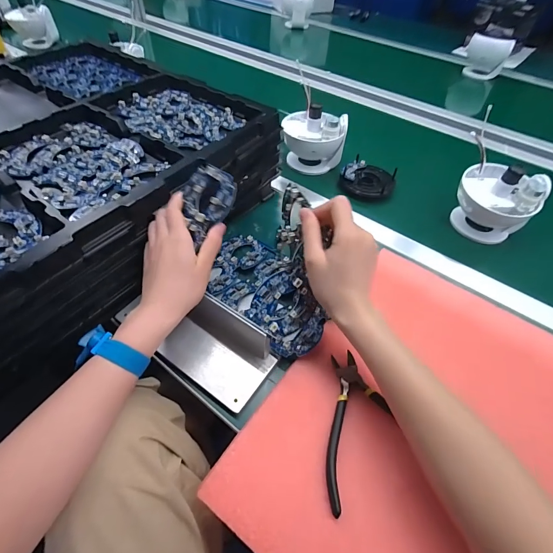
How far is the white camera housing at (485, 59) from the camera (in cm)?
102.6
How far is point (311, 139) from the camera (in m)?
0.586
